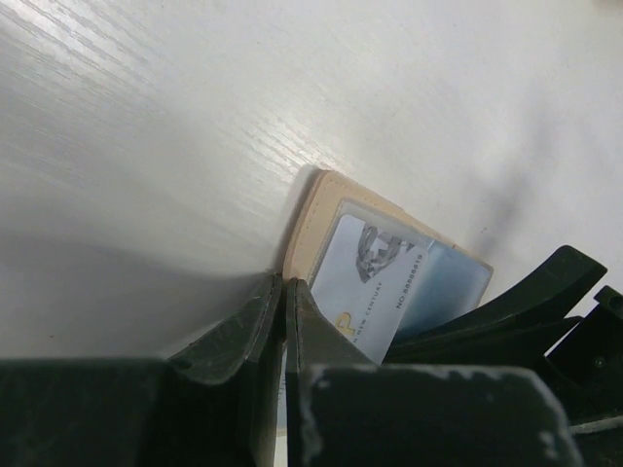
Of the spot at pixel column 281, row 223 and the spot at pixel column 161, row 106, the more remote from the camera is the spot at pixel column 281, row 223.
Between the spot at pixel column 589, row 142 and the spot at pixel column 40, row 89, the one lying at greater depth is the spot at pixel column 589, row 142.
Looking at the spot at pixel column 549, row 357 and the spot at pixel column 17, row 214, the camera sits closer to the spot at pixel column 17, row 214.
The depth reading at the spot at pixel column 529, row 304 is twenty centimetres.
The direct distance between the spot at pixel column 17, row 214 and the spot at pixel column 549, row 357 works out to twenty-two centimetres.
